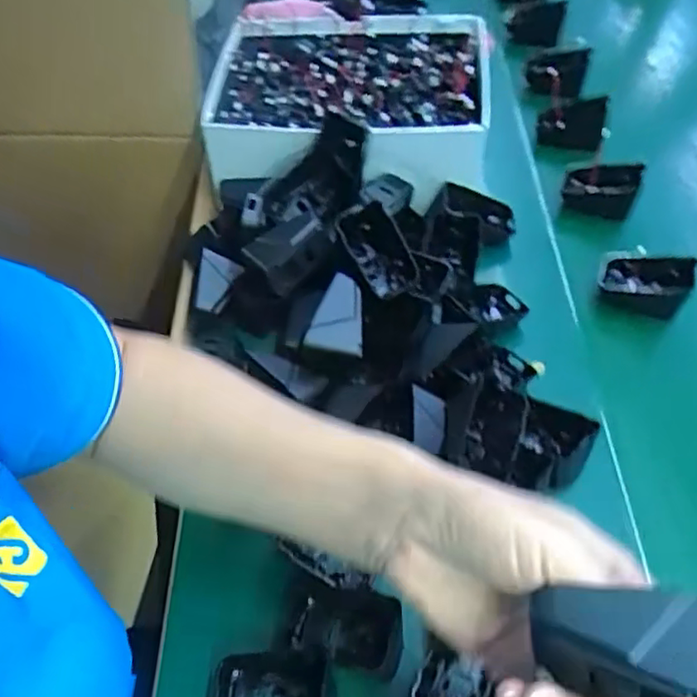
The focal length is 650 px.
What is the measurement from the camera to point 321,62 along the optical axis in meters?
0.69

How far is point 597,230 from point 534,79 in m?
0.23

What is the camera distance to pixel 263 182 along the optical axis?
1.965ft

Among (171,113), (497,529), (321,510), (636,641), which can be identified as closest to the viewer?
(636,641)

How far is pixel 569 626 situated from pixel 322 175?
1.376 ft

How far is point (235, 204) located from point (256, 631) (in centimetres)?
40.3

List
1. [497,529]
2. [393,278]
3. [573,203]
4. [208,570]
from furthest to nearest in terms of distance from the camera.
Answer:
[573,203] > [393,278] > [208,570] > [497,529]

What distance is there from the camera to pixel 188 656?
362 millimetres

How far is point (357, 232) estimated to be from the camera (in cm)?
50.1

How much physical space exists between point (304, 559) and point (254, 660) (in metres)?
0.06

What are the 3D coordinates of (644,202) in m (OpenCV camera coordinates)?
(0.279, -0.135, 0.647)

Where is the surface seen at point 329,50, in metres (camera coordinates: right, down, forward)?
(-0.021, -0.301, 0.699)

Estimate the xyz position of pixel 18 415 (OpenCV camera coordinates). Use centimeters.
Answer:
(-13.8, 2.8, 26.1)

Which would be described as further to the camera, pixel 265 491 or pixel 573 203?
pixel 573 203

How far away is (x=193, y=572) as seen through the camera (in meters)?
0.39

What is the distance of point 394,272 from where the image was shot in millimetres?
502

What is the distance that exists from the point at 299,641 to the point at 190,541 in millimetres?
92

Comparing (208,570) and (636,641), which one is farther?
(208,570)

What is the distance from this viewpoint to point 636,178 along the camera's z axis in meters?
0.63

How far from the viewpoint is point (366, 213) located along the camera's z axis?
19.70 inches

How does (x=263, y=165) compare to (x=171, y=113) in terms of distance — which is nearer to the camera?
(x=263, y=165)

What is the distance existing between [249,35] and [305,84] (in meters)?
0.10

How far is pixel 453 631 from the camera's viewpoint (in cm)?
26.3
